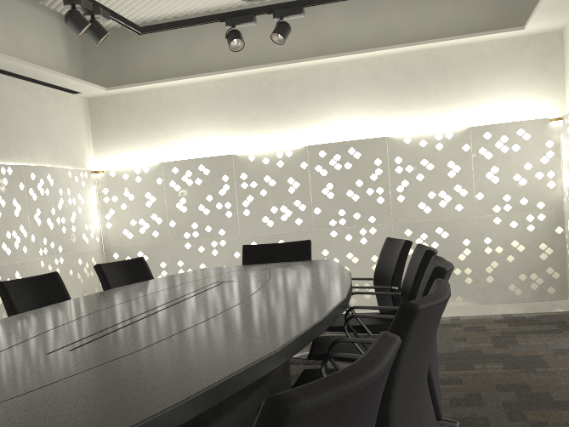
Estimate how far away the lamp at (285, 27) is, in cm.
428.1
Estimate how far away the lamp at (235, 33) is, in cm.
435.1
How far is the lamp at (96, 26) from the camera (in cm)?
390.9
